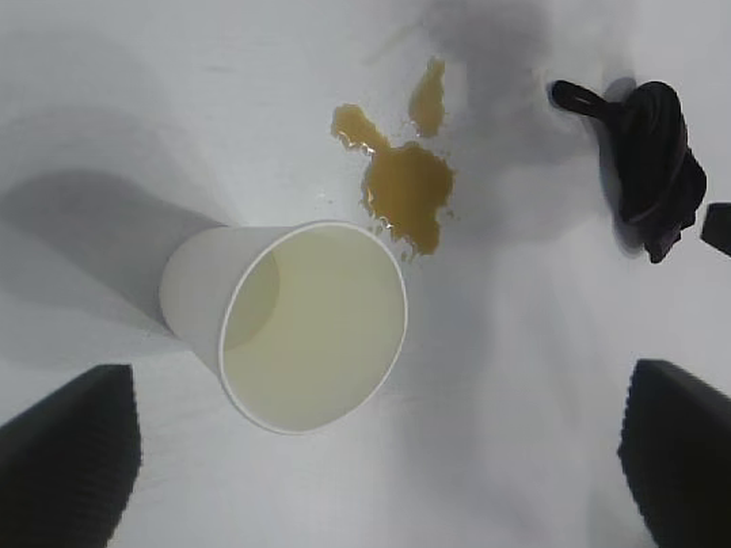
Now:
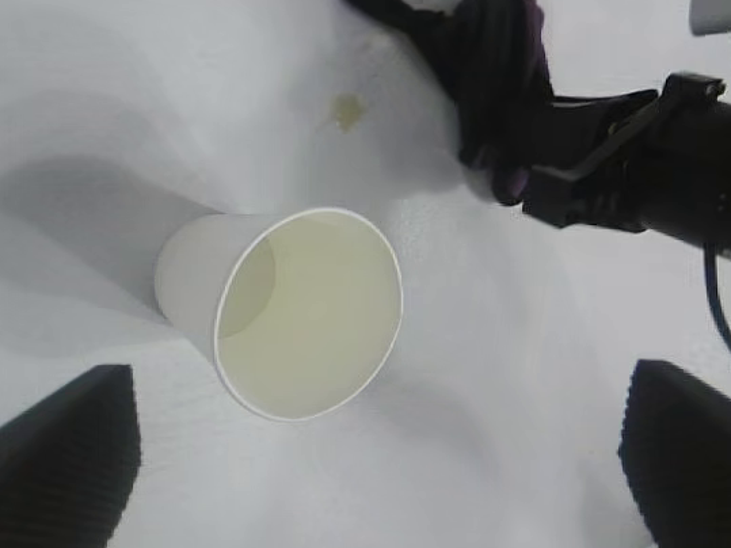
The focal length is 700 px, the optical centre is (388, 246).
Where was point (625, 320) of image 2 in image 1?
[630, 334]
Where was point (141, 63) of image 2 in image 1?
[149, 77]
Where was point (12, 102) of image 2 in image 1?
[21, 116]
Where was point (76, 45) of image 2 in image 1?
[85, 60]
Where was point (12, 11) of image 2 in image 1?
[22, 27]
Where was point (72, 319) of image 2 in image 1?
[78, 331]
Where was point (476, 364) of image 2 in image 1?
[480, 377]
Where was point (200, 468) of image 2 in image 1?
[203, 481]
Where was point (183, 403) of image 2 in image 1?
[187, 415]
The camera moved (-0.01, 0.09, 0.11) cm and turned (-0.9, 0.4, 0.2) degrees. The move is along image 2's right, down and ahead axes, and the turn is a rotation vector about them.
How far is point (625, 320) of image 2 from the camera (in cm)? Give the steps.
Same point in image 1: (630, 334)
Lens distortion: small
Corrected for the turn = (630, 334) rotated by (0.9, -0.4, -0.2) degrees = (624, 322)
Shift in y = 322 - 320 = 2 px, too small to triangulate
Estimated depth ≈ 45.1 cm
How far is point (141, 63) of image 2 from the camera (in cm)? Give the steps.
Same point in image 1: (149, 77)
Lens distortion: small
Corrected for the turn = (149, 77) rotated by (0.9, -0.4, -0.2) degrees = (142, 66)
Shift in y = 66 - 63 = 3 px, too small to triangulate
Estimated depth ≈ 25.0 cm
